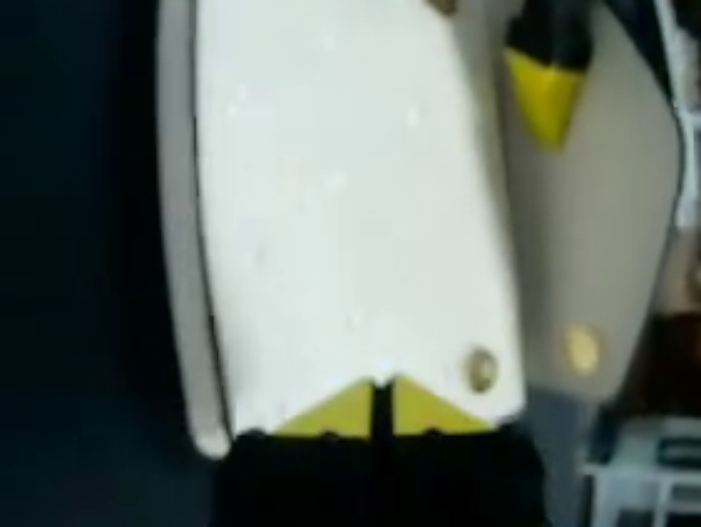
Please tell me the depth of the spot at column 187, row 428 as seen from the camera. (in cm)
It's about 19.2 centimeters away.
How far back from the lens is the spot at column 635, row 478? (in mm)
The camera is 2845 millimeters from the spot at column 635, row 478.
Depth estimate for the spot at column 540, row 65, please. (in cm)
I'd say 17.5 centimeters.
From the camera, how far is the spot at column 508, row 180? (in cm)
About 21.8 centimeters.
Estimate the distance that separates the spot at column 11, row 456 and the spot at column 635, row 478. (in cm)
roughly 357.5 centimeters
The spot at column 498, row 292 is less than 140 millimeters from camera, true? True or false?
false
